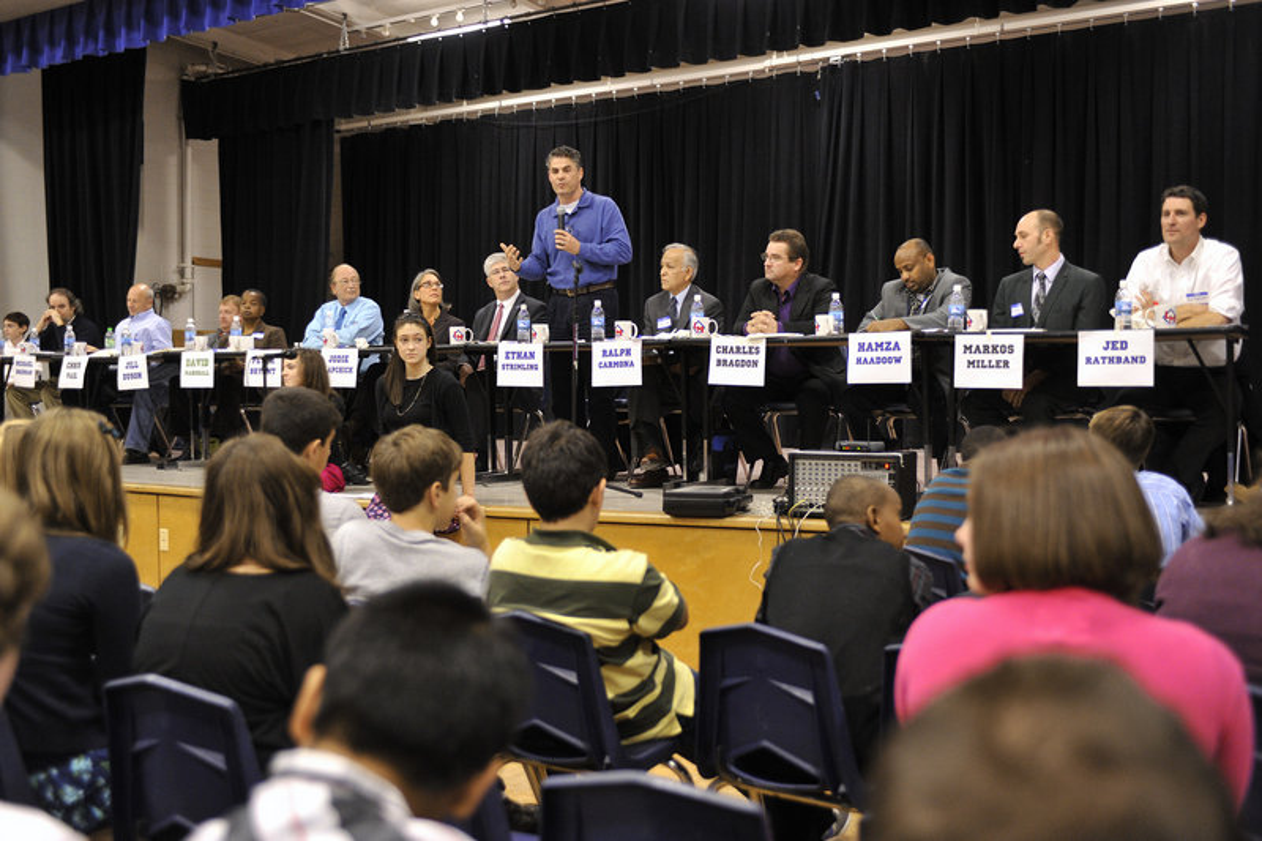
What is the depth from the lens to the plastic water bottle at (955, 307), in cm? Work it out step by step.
Edge pixels: (956, 283), (956, 332)
True span across the view ≈ 19.9 cm
Apparent span = 332 - 283 = 49 px
Focal length ≈ 1090 px
Depth = focal length · true span / apparent span = 1090 · 19.9 / 49 = 442.7 cm
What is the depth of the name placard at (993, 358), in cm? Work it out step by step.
Edge pixels: (953, 361), (1023, 361)
True span across the view ≈ 26.1 cm
Apparent span = 1023 - 953 = 70 px
Depth = focal length · true span / apparent span = 1090 · 26.1 / 70 = 406.4 cm
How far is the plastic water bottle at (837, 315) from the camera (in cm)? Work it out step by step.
Edge pixels: (836, 290), (836, 334)
True span across the view ≈ 19.0 cm
Apparent span = 334 - 290 = 44 px
Depth = focal length · true span / apparent span = 1090 · 19.0 / 44 = 470.7 cm
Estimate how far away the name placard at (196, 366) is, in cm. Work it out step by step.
Edge pixels: (196, 350), (196, 388)
True span across the view ≈ 20.9 cm
Apparent span = 388 - 350 = 38 px
Depth = focal length · true span / apparent span = 1090 · 20.9 / 38 = 599.5 cm
